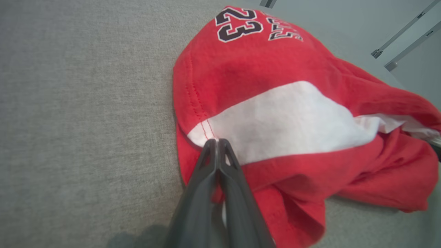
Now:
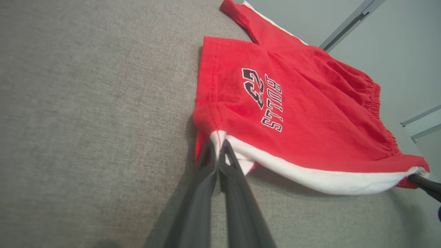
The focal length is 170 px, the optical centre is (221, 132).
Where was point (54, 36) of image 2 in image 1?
out of view
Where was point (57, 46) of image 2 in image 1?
out of view
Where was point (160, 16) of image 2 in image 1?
out of view
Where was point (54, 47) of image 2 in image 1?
out of view
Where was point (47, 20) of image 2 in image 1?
out of view
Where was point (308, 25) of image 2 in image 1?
out of view
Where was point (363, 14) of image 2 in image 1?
out of view
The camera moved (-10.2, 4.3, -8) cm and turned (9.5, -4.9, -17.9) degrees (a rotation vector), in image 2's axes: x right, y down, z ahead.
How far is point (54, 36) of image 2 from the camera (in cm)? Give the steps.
In image 1: out of view, so can't triangulate
Depth ≈ 10.7 cm
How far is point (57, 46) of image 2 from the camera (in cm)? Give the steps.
In image 1: out of view, so can't triangulate
Depth ≈ 10.5 cm
